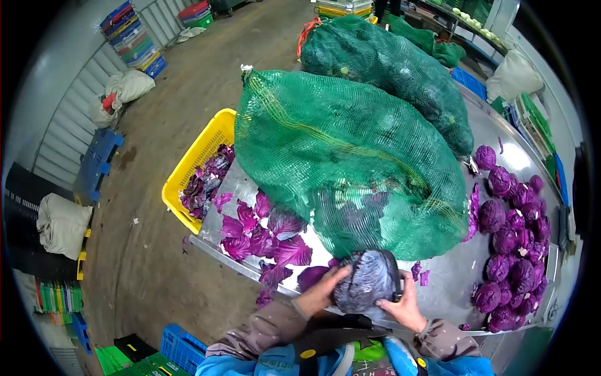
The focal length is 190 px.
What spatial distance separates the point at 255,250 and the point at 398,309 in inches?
14.61

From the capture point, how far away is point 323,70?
57.1 centimetres

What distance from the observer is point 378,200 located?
489mm

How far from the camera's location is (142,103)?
1834 millimetres

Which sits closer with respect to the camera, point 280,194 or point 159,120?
point 280,194

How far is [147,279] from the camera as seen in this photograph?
4.161ft

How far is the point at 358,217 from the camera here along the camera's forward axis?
456 millimetres

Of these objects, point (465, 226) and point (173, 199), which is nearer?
point (465, 226)

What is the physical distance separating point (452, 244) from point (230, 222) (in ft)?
2.081

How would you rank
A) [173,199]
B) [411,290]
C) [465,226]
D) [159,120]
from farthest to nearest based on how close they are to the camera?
[159,120], [173,199], [465,226], [411,290]

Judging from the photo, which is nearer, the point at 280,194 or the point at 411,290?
the point at 411,290

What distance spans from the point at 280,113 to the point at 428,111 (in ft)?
1.485

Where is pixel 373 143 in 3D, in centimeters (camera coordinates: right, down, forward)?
(20.8, -12.8, 46.5)

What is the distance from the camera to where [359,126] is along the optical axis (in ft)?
1.419

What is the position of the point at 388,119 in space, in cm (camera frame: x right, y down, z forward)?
(24.9, -19.3, 43.8)

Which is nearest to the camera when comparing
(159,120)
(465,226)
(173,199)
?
(465,226)

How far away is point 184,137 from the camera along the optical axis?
157.7 centimetres

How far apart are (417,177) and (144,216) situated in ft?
6.770

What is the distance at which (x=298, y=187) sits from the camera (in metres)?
0.434

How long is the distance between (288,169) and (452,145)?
1.869 ft

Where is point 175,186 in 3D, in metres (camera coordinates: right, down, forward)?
(-0.622, -0.031, 0.860)

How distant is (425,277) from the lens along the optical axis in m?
0.422

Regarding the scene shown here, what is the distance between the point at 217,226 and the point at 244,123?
0.314 m
